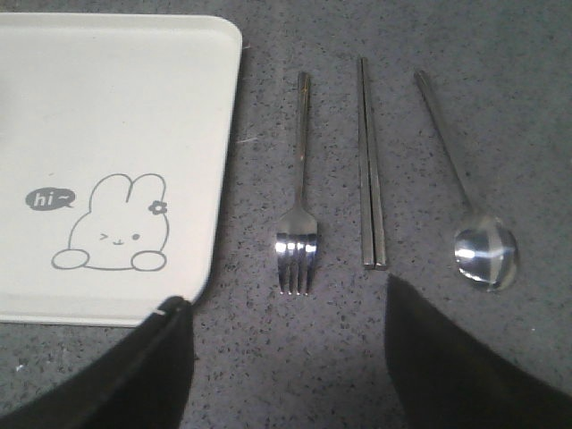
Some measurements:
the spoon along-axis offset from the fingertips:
14.1 cm
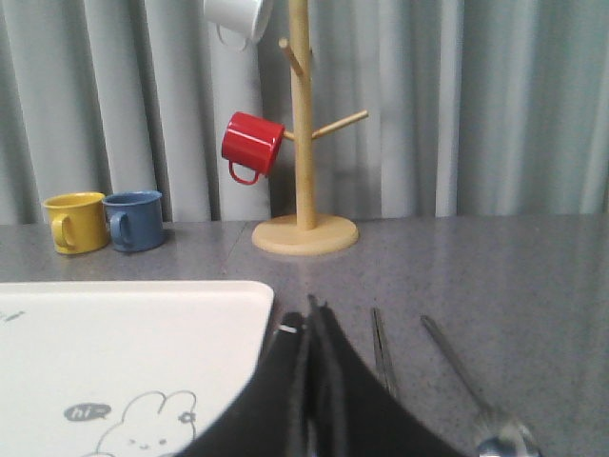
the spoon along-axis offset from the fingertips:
12.7 cm
